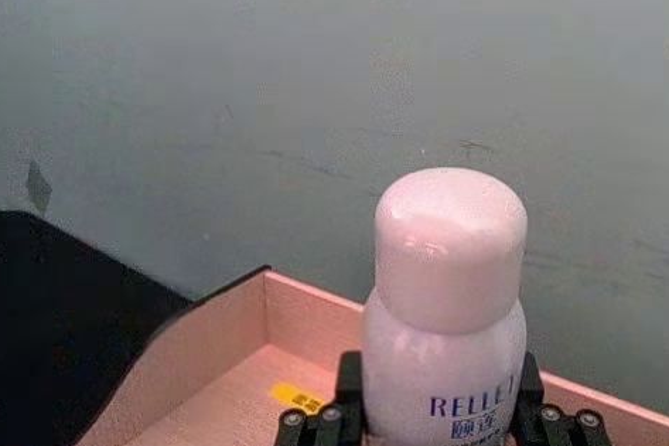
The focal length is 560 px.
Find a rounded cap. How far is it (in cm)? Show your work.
Pixel: (450, 223)
Edge pixels: (451, 169), (451, 333)
Apparent size = 333 - 169 = 164 px
True size: about 3.6 cm
Distance = focal length * true size / apparent size = 560 * 3.6 / 164 = 12.3 cm
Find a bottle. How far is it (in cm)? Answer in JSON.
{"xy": [444, 316], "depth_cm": 11.8}
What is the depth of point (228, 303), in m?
0.332
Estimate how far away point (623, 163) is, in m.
0.296
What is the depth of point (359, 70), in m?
0.374
